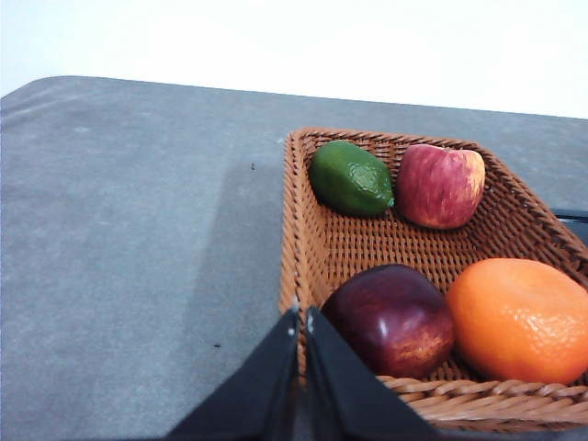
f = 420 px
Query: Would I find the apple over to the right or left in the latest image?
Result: right
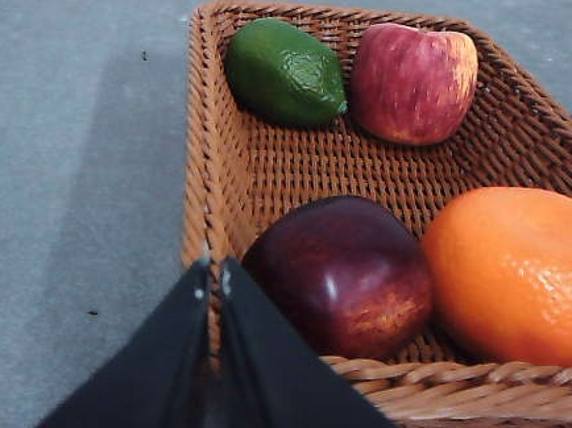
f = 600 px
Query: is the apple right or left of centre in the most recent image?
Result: right
